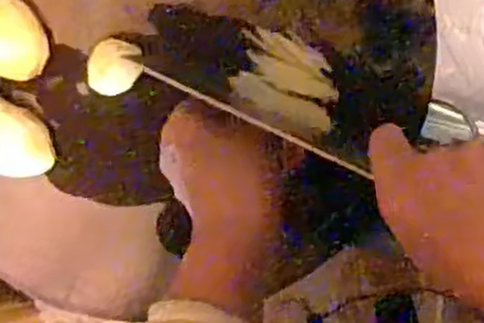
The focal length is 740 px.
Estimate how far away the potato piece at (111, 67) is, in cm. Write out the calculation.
Endpoints: (111, 37), (111, 97)
Real span ~ 3.9 cm
Apparent span = 97 - 37 = 60 px
Depth = focal length * real span / apparent span = 740 * 3.9 / 60 = 48.1 cm
